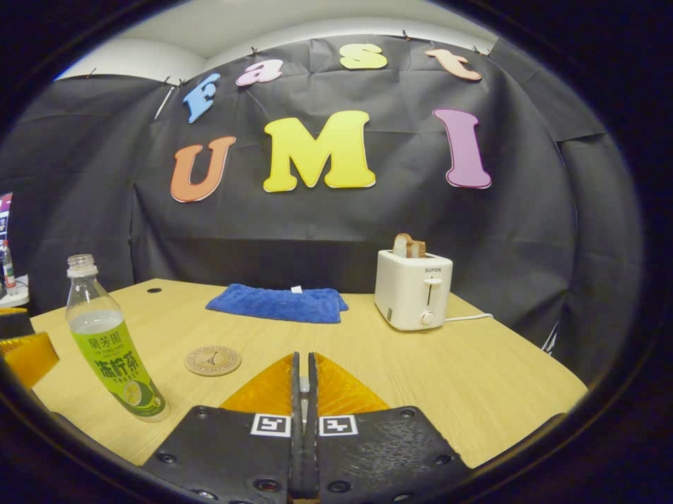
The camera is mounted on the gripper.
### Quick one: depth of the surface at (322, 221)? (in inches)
26.2 inches

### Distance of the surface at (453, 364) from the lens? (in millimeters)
282 millimeters

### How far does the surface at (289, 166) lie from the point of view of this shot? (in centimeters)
67.2 centimeters

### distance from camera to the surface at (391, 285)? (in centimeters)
47.4 centimeters

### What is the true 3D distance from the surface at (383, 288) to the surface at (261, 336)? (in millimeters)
312 millimeters

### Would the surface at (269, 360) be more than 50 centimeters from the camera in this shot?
nope

